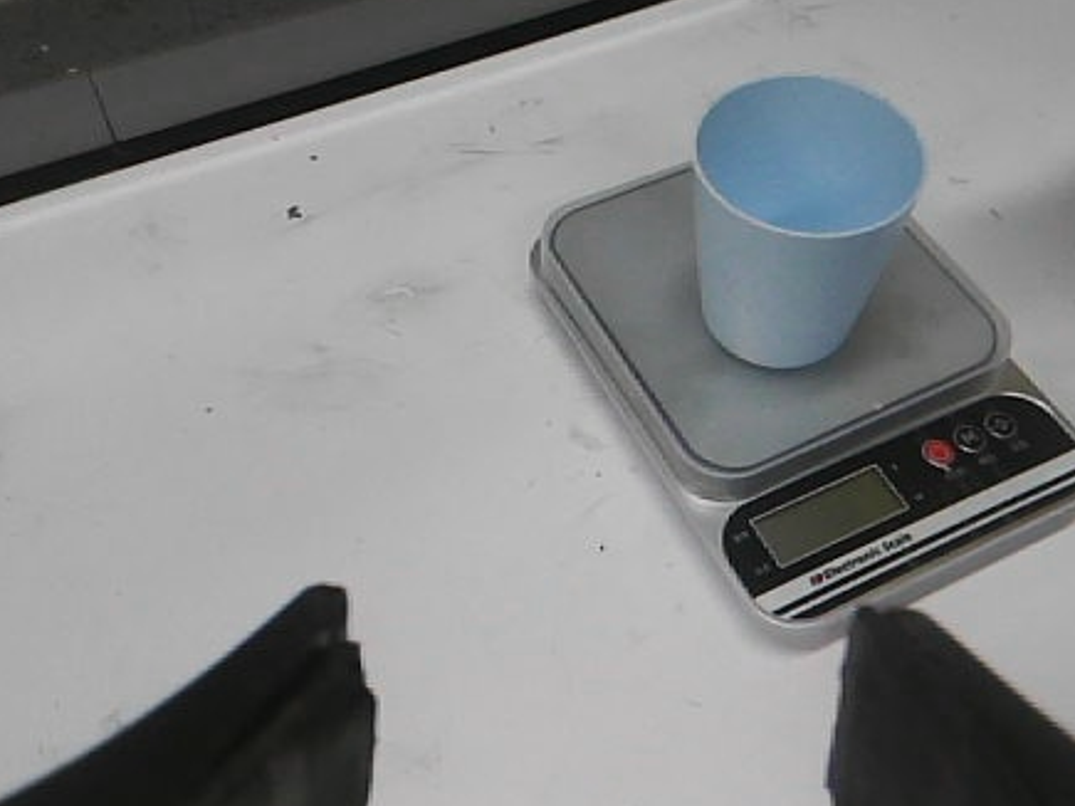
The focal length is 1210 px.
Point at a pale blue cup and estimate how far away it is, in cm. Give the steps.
Pixel: (806, 161)
Endpoints: (810, 77), (810, 362)
Size in pixels = 362 - 77 = 285 px
Physical size: about 9.8 cm
Depth = focal length * physical size / size in pixels = 1210 * 9.8 / 285 = 41.6 cm
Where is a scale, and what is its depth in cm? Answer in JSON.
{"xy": [878, 470], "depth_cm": 43.4}
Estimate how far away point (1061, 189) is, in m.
0.559
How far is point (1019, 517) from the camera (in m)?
0.428
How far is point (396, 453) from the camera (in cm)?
46.0
